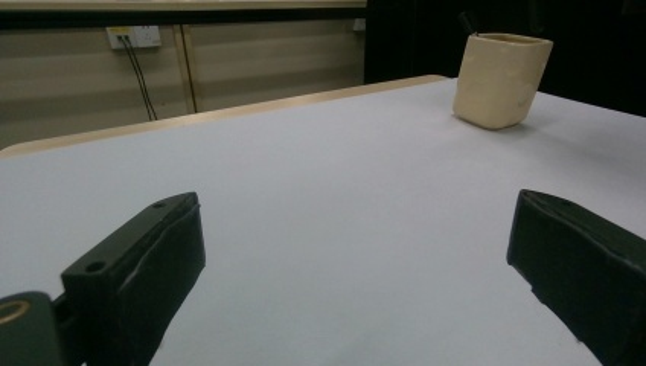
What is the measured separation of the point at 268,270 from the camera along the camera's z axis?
0.219 m

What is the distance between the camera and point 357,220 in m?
0.269

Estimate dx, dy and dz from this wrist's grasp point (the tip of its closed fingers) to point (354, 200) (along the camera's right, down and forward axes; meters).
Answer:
(0.017, 0.008, 0.179)

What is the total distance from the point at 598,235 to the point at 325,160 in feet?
0.954

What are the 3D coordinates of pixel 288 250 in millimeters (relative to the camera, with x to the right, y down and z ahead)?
(-25, 48, 235)

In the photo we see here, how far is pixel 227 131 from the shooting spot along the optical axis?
1.339 ft

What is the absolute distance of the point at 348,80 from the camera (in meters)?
1.963

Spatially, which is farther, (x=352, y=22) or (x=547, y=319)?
(x=352, y=22)

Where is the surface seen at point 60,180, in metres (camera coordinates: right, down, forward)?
(-0.243, -0.002, 0.303)

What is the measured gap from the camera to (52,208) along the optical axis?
268mm

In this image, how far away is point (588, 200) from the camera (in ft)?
1.003

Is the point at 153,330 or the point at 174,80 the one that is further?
the point at 174,80

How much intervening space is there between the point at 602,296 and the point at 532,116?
1.670ft

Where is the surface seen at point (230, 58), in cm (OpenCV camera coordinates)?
(-42.2, -56.7, 150.0)

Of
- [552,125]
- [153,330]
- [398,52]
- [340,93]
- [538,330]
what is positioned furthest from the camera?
[398,52]

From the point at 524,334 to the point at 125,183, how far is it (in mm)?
329

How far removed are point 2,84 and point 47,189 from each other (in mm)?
1170

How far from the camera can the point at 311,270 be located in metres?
0.220

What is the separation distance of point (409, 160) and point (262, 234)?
0.614 feet

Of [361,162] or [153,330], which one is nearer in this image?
[153,330]

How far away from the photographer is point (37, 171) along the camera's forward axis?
315 mm

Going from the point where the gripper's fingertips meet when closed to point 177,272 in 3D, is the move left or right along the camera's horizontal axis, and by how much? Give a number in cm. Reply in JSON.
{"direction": "left", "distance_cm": 4.3}

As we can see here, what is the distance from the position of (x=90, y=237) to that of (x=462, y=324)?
10.22 inches

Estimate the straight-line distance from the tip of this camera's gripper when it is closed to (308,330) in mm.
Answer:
104

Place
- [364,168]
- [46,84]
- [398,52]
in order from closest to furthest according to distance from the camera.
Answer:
[364,168] < [46,84] < [398,52]

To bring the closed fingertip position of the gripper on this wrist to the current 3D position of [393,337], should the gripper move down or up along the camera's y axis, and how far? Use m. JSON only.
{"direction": "down", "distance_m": 0.077}

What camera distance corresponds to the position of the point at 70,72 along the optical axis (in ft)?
3.814
